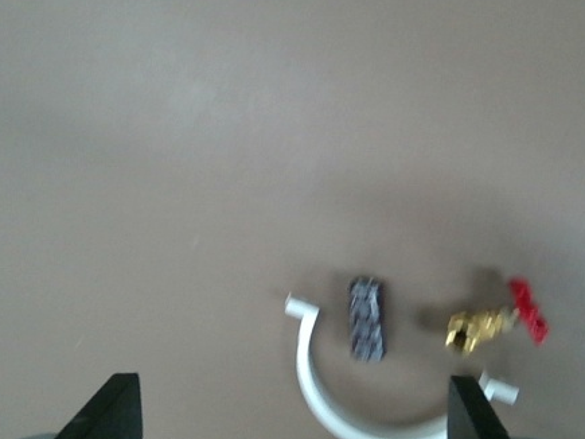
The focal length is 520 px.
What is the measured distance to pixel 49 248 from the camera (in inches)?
18.53

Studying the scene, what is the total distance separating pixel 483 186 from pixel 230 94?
0.726 ft

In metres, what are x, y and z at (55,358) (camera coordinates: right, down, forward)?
(-0.210, 0.124, 0.481)

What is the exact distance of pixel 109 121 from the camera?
0.451 metres

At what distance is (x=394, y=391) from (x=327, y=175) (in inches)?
7.56

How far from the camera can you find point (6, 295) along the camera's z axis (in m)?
0.481

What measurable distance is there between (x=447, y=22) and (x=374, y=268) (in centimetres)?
20.8

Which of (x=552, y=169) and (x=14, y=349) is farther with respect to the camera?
(x=14, y=349)

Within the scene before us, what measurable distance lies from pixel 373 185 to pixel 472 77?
118 mm

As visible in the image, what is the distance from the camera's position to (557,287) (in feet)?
1.361

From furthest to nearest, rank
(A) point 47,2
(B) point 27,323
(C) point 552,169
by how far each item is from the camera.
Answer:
(B) point 27,323
(A) point 47,2
(C) point 552,169

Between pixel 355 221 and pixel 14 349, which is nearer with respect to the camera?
pixel 355 221

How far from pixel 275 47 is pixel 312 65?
3.4 centimetres

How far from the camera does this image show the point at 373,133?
42.2 cm

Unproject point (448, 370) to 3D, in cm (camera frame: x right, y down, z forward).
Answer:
(13.2, 12.8, 43.5)

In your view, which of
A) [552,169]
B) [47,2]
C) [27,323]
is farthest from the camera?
[27,323]

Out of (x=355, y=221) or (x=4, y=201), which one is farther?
(x=4, y=201)

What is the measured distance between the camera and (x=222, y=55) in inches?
17.01

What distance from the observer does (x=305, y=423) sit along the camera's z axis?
456mm

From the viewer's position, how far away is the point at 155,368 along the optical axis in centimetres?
46.9

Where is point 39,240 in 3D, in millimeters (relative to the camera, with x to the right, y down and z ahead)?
(-221, 18, 471)

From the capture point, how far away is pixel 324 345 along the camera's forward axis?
1.466 feet

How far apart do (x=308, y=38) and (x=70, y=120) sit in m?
0.215
